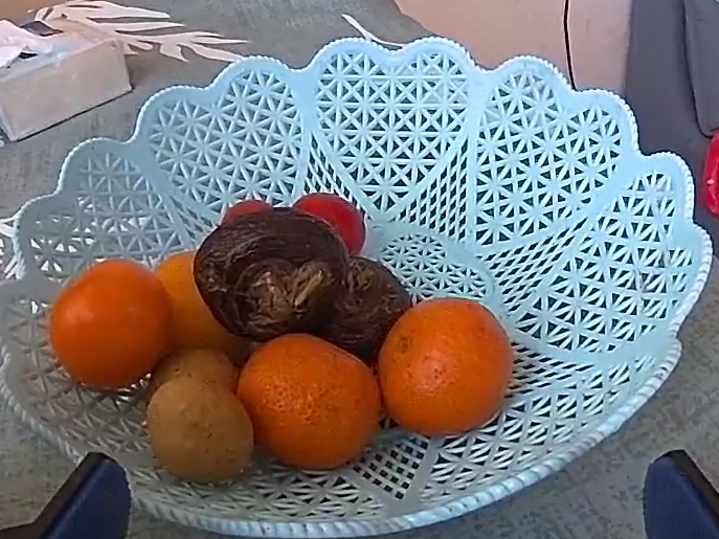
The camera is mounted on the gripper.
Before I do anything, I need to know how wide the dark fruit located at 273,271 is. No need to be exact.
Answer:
Around 41 mm
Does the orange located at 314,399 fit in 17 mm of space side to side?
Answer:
Nope
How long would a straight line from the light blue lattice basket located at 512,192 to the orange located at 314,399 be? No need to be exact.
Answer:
Around 125 mm
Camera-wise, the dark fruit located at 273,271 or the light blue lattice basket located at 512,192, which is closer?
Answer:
The dark fruit
